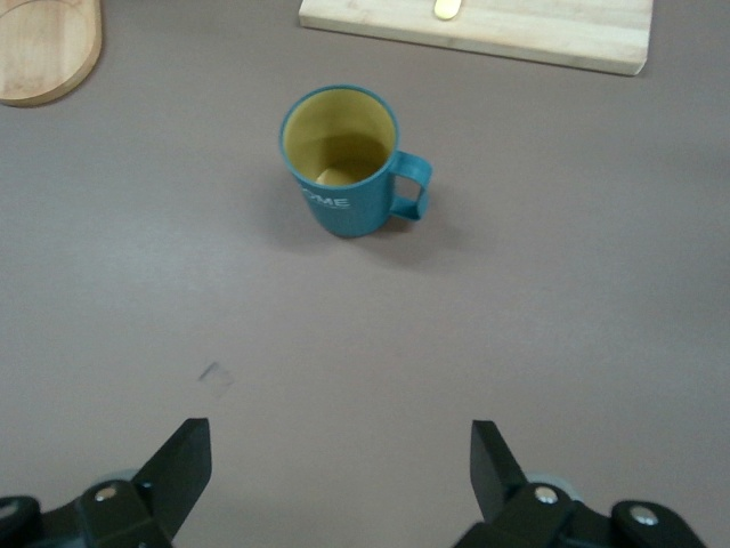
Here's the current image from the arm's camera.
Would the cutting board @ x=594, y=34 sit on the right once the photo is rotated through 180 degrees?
No
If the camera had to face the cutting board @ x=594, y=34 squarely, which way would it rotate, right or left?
Right
